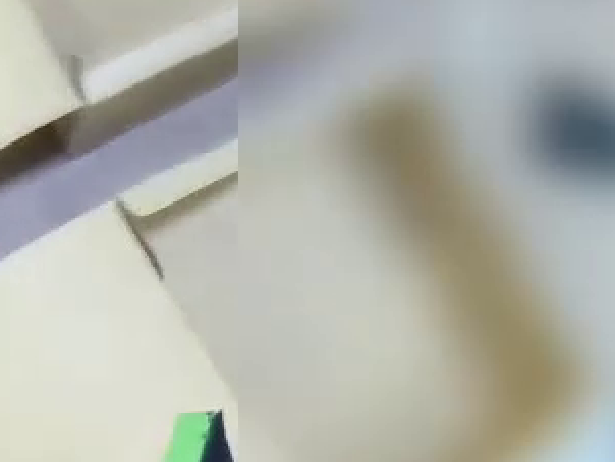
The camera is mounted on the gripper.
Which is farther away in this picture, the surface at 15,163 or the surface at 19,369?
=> the surface at 15,163
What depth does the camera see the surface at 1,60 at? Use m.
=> 0.319 m
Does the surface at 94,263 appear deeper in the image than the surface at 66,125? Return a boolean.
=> false
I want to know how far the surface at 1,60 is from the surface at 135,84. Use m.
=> 0.066 m
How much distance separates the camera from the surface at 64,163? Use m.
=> 0.407 m
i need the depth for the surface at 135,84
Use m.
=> 0.343 m
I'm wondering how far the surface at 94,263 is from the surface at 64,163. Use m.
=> 0.113 m
